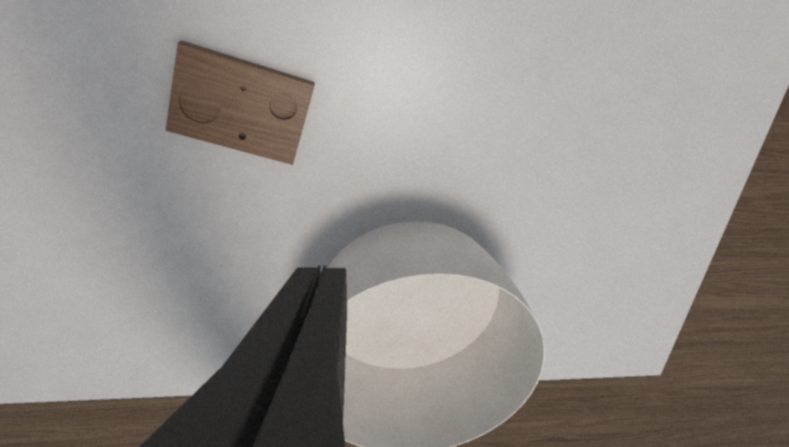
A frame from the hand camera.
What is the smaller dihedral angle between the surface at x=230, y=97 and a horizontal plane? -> about 0°
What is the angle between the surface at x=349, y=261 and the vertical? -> about 9°
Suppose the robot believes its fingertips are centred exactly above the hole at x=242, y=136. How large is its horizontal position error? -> about 107mm
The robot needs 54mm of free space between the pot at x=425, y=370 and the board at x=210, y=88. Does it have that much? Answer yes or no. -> yes
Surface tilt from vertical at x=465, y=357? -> about 13°
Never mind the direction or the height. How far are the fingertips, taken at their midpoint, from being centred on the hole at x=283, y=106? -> about 61mm
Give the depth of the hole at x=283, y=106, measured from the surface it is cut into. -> about 6mm
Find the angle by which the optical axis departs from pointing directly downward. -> about 31°
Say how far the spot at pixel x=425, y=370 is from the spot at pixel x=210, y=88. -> about 399mm
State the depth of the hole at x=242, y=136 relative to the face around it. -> about 8mm
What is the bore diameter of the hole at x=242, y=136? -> about 7mm
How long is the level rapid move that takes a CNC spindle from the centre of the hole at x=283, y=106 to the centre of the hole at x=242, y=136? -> about 46mm
